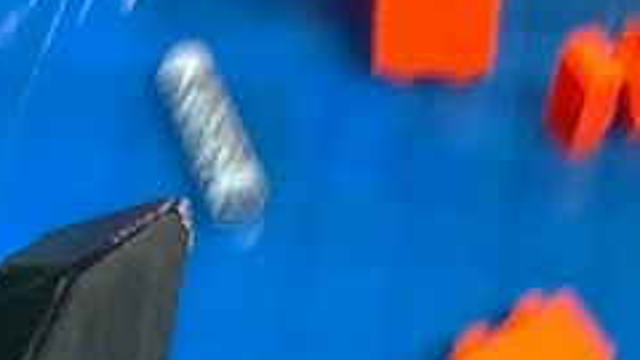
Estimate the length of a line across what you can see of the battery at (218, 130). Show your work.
Physical span ≈ 1.5 cm
Edge pixels: (182, 147), (241, 121)
Span in the image = sqrt((241 - 182)^2 + (147 - 121)^2) = 64 px
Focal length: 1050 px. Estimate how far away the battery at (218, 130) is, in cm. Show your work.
Depth = focal length * physical span / span in the image = 1050 * 1.5 / 64 = 24.6 cm
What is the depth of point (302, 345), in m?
0.23
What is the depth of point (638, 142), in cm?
26.4
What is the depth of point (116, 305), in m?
0.08
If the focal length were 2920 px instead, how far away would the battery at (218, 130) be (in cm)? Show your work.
Depth = focal length * physical span / span in the image = 2920 * 1.5 / 64 = 68.4 cm
